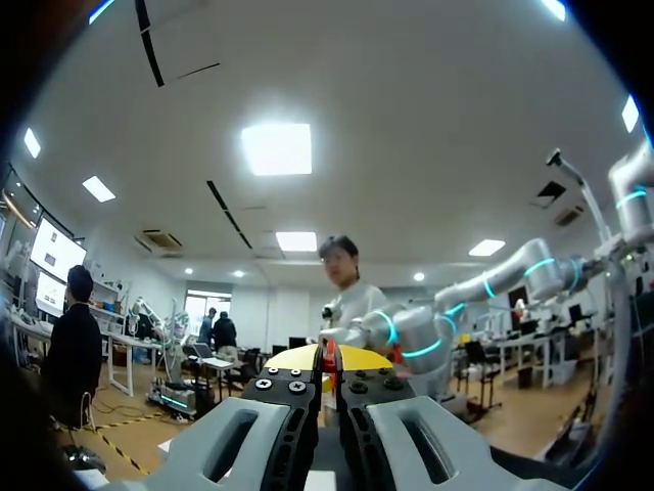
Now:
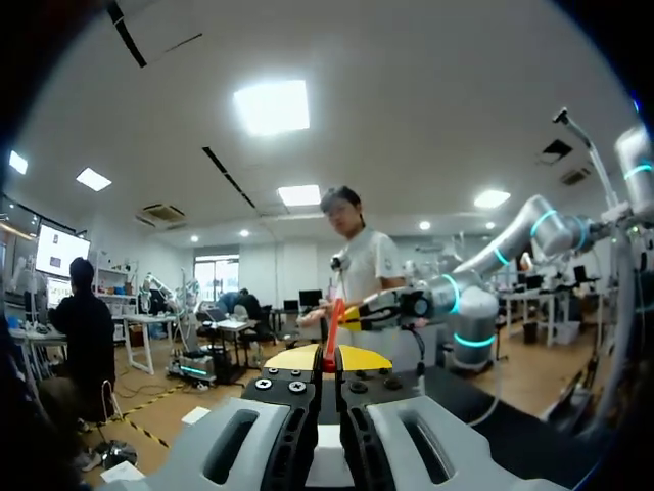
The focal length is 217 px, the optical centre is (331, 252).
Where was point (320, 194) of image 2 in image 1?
[317, 242]
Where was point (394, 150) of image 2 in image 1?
[392, 201]
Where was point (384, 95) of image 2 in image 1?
[386, 145]
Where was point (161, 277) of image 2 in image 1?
[152, 304]
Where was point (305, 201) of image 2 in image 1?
[301, 247]
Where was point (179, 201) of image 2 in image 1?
[178, 230]
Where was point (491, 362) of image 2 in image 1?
[484, 410]
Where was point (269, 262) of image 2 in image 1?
[261, 305]
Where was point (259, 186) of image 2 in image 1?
[257, 228]
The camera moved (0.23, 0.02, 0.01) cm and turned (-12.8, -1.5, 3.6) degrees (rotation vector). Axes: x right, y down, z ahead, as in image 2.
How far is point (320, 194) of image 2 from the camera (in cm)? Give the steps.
Match in image 1: (317, 242)
Lens distortion: small
Without the rotation = (317, 242) rotated by (12.8, 1.5, -3.6) degrees = (320, 193)
Shift in y = 193 - 194 = -1 px, too small to triangulate
Estimated depth ≈ 330.0 cm
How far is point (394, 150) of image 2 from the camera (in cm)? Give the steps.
Match in image 1: (392, 201)
Lens distortion: too large to triangulate
Estimated depth ≈ 229.1 cm
